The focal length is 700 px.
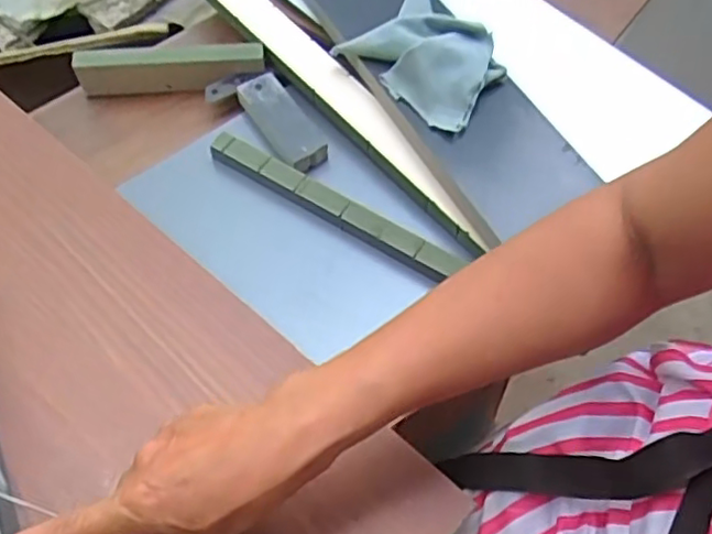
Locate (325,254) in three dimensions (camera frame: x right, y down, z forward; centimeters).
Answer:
(-2.2, -0.9, 51.3)

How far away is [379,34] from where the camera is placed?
542 mm

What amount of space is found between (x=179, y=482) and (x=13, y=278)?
0.235 meters

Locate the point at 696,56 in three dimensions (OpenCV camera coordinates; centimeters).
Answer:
(69.6, -43.0, 139.0)

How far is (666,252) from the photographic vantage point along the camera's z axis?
31.8 centimetres

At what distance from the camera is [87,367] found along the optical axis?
458mm

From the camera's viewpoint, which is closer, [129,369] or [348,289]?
[129,369]

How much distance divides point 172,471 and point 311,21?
0.406m

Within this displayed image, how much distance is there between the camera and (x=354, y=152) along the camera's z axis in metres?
0.541

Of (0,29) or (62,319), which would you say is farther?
(0,29)

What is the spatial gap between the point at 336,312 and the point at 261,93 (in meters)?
0.192

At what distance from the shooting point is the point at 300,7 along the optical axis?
2.001 ft

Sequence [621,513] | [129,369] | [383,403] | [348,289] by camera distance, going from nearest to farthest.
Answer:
[383,403] < [621,513] < [129,369] < [348,289]

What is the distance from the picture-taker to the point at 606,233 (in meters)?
0.336

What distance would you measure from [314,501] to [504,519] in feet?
0.374

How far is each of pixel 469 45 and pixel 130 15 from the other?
43.00 inches

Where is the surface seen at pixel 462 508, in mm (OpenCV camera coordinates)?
(62, 139, 408)

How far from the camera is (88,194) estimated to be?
0.525 meters

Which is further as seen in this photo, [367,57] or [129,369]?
[367,57]

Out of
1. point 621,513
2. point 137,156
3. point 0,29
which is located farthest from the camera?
point 0,29

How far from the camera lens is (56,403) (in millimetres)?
446

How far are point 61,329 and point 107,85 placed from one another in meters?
0.225

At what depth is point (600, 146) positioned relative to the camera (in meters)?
0.923
